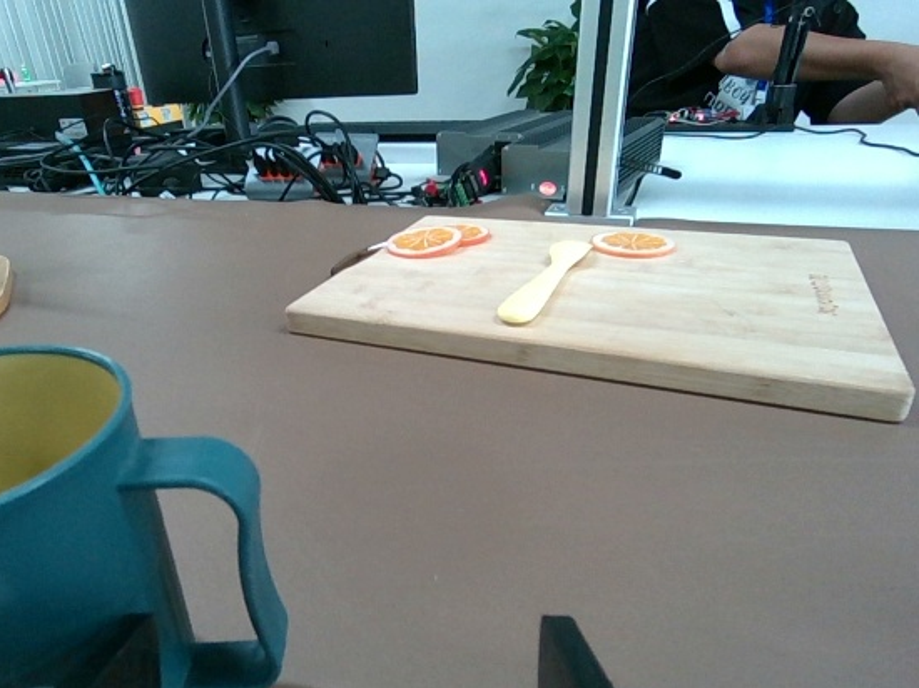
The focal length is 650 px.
1. Work out how the tool tip must move in its own frame to touch the mug located at x=7, y=526. Answer in centimetres. Reply in plain English.
5.6 cm to the left, 4.6 cm up and 4.8 cm back from the fingertips.
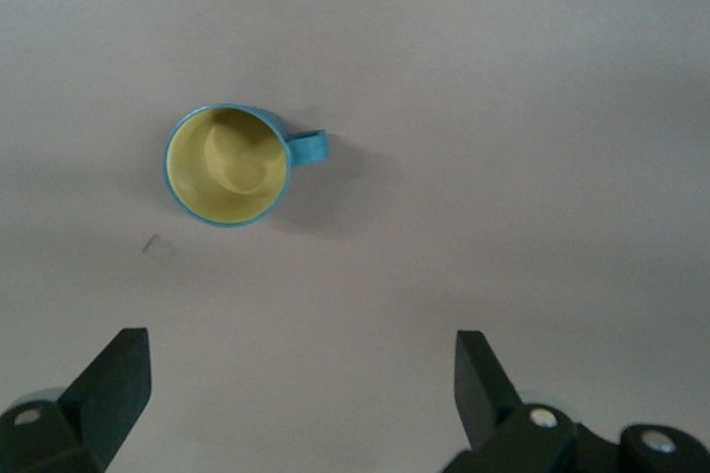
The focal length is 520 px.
2. Work out how the tool tip must move in its own frame to touch the mug located at x=231, y=154. Answer in centimetres. Reply in plain English.
7.7 cm to the left, 4.6 cm up and 27.3 cm forward from the fingertips.
